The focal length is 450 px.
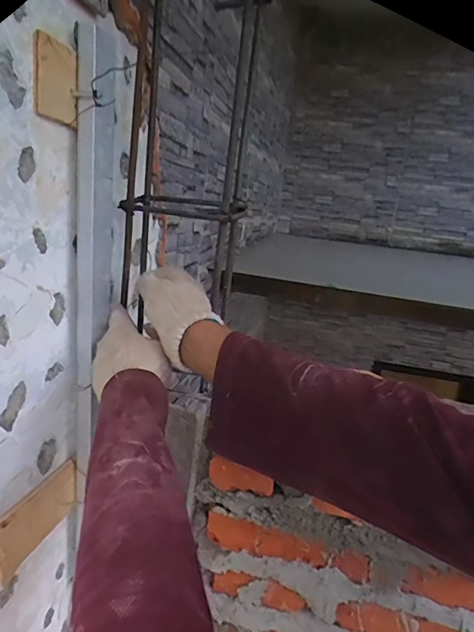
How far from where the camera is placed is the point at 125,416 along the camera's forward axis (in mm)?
375

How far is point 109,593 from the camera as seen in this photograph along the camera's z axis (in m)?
0.25

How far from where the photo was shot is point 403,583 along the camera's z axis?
0.51 m

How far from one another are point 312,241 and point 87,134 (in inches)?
60.20

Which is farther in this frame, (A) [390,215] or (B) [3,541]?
(A) [390,215]

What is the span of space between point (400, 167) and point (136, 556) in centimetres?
170.0

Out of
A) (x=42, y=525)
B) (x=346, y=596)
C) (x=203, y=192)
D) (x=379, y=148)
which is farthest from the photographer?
(x=379, y=148)

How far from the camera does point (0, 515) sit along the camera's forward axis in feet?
1.38

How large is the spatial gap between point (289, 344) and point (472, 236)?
826 millimetres

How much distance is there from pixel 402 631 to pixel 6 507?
1.505ft

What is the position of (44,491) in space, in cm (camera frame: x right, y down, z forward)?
(-20.5, 18.7, 48.3)

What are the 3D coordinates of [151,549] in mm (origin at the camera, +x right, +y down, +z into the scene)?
(-53, 144, 280)

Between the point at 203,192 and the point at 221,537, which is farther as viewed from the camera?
the point at 203,192

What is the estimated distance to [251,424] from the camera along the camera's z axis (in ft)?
1.24

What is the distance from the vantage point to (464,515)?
0.27 meters

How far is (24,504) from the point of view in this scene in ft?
1.50

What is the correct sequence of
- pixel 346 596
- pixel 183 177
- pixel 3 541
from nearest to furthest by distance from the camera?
pixel 3 541, pixel 346 596, pixel 183 177

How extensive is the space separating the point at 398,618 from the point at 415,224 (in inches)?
58.07

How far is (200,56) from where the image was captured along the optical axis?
73.4 cm

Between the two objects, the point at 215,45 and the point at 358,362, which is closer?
the point at 215,45

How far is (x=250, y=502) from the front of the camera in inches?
21.18

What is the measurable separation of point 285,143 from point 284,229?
12.91 inches

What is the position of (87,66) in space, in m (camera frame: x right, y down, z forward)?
(-0.138, -0.231, 0.420)
